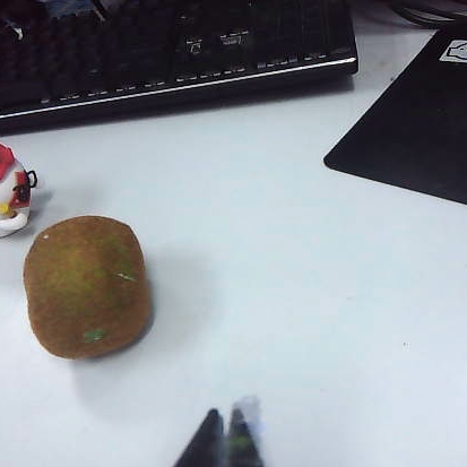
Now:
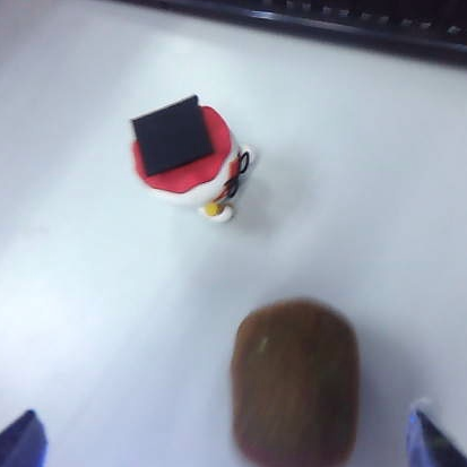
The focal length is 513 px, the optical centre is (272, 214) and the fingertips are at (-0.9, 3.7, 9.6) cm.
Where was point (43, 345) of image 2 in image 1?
out of view
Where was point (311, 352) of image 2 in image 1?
[90, 229]
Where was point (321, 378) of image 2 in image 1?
[100, 240]
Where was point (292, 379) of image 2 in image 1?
[73, 246]
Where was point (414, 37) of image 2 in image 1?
[154, 91]
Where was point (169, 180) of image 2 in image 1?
out of view
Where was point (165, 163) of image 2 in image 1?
out of view
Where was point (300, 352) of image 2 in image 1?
[80, 232]
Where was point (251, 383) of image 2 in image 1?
[39, 261]
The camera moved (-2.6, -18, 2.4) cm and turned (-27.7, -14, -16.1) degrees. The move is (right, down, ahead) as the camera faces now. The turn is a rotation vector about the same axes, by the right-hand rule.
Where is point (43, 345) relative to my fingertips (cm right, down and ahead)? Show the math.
Same point in image 1: out of view, so can't triangulate
Depth ≈ 28.0 cm
Right of the camera = (x - centre x) * depth / focal length = (43 - 272) * 28.0 / 513 = -12.5 cm
Down from the camera = (y - centre y) * depth / focal length = (345 - 214) * 28.0 / 513 = 7.2 cm
From the fingertips = (right, down, depth) - fingertips = (-12.5, 7.2, 28.0) - (-0.9, 3.7, 9.6) = (-11.6, 3.5, 18.4) cm
Would closing now pinch that exact spot? no
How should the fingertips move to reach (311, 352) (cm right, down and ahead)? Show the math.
Same point in image 1: (90, 229)
Lens distortion: small
Corrected for the turn = (90, 229) rotated by (27.7, 14, 16.1) degrees = (249, -67)
Disparity in y = -67 - 352 = -419 px
Pixels from centre = -67 - 214 = -281 px
Depth = (focal length * move down - pixels from centre * move ahead) / disparity = (513 * (-18) - (-281) * 2.4) / (-419) = (-9234 - (-674.4)) / (-419) = -8559.6 / (-419) = 20.4 cm
Right of the camera = (x - centre x) * depth / focal length = (311 - 272) * 20.4 / 513 = 1.6 cm
Down from the camera = (y - centre y) * depth / focal length = (352 - 214) * 20.4 / 513 = 5.5 cm
From the fingertips = (right, down, depth) - fingertips = (1.6, 5.5, 20.4) - (-0.9, 3.7, 9.6) = (2.5, 1.8, 10.8) cm
Would closing now pinch that exact spot? no
